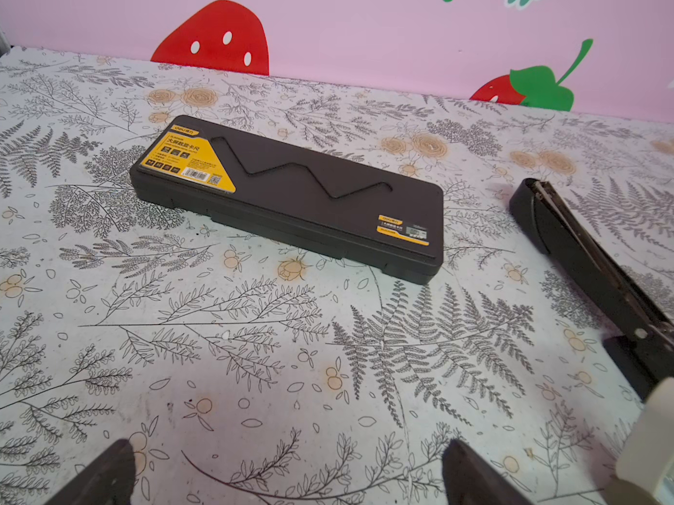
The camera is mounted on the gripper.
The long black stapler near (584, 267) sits 27.9 cm from the camera.
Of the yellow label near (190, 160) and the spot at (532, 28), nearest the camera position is the yellow label near (190, 160).
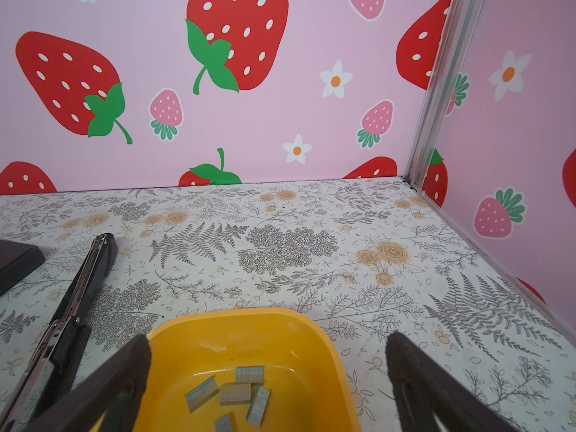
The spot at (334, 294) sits 30.8 cm from the camera.
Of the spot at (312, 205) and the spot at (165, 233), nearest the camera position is the spot at (165, 233).
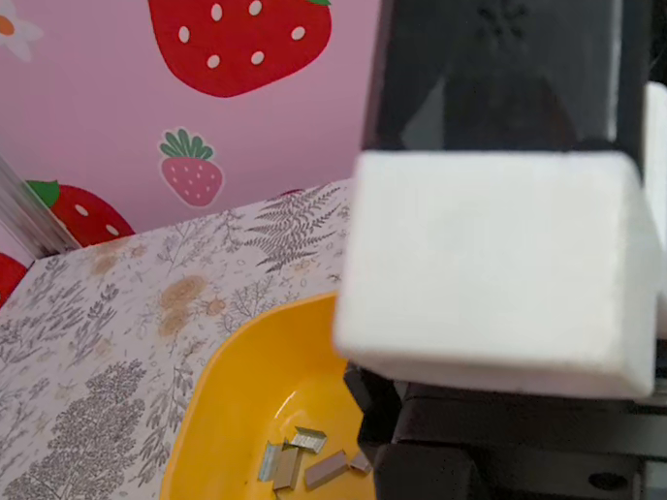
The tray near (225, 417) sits 44.8 cm from the camera.
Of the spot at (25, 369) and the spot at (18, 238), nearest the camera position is the spot at (25, 369).
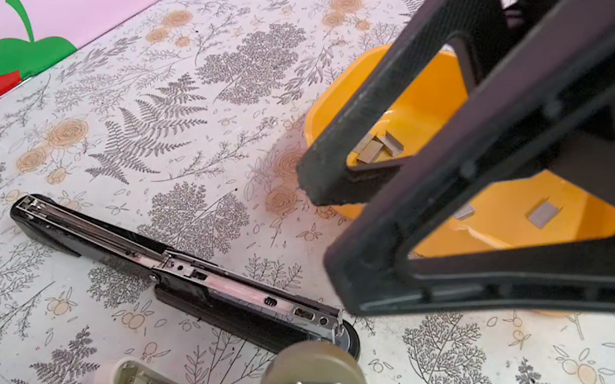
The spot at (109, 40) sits 55.4 cm from the camera.
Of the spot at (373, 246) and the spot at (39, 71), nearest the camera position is the spot at (373, 246).
